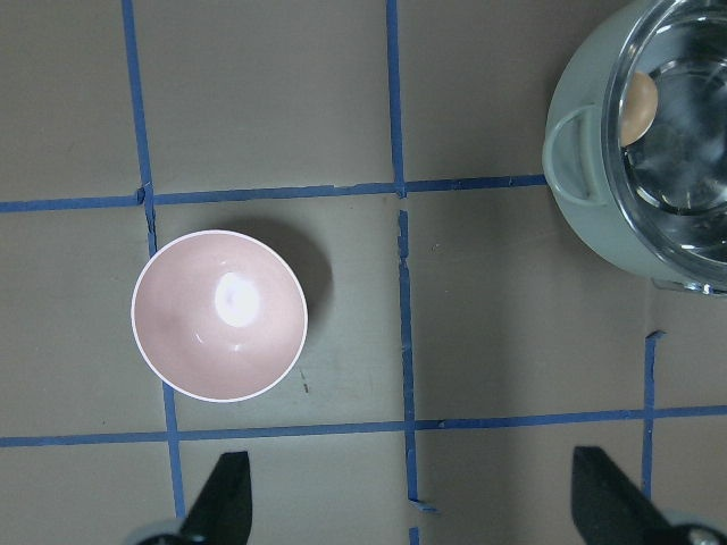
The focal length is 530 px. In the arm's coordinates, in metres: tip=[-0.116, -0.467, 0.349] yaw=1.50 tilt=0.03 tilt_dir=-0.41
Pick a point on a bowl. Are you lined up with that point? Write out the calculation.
Bowl: pixel (220, 311)
Where the gripper would land: (383, 285)
Gap right in the image ≈ -0.157 m
Gap up in the image ≈ -0.022 m
Image right, in the arm's axes = (cos(yaw), sin(yaw)) = (cos(1.50), sin(1.50)) = (0.071, 0.997)
Image up, in the arm's axes = (-sin(yaw), cos(yaw)) = (-0.997, 0.071)
Move = gap right * image right + gap up * image up = -0.157 * (0.071, 0.997) + (-0.022) * (-0.997, 0.071) = (0.011, -0.158) m
Goal = tip + move = (-0.116, -0.467) + (0.011, -0.158) = (-0.105, -0.625) m
Distance to move = sqrt(0.011^2 + (-0.158)^2) = 0.158 m
Lined up (within 0.02 m)? 0.158 >= 0.02, so no
